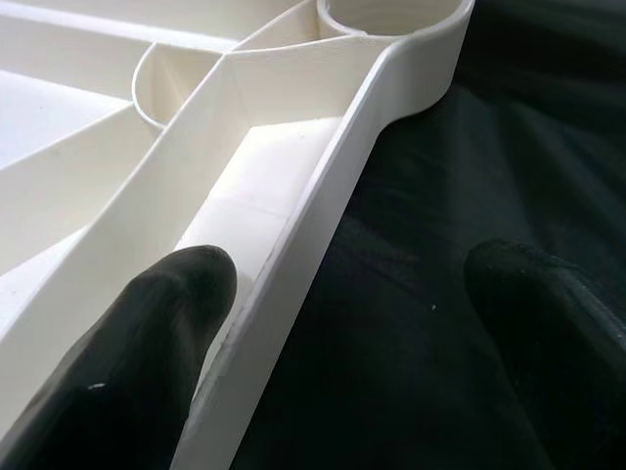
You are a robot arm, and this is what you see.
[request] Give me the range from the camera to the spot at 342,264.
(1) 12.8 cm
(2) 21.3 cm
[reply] 1
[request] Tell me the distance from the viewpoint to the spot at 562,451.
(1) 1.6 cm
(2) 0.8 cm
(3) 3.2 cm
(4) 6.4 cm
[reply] 4
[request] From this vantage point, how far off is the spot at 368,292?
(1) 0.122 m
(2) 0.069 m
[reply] 1
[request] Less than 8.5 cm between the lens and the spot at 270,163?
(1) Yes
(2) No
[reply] 2
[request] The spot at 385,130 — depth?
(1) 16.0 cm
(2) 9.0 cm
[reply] 1
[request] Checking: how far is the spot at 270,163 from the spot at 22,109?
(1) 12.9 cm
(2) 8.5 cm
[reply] 1
